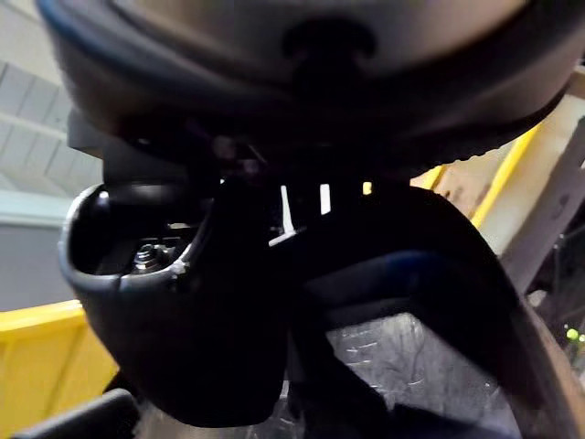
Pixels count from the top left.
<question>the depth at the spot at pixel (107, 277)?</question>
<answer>Depth: 6.5cm.</answer>
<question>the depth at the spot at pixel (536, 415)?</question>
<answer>Depth: 7.6cm.</answer>
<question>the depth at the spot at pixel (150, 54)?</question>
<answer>Depth: 4.8cm.</answer>
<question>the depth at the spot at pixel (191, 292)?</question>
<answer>Depth: 6.3cm.</answer>
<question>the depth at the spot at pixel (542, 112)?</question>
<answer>Depth: 6.4cm.</answer>
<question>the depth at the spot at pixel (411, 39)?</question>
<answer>Depth: 4.8cm.</answer>
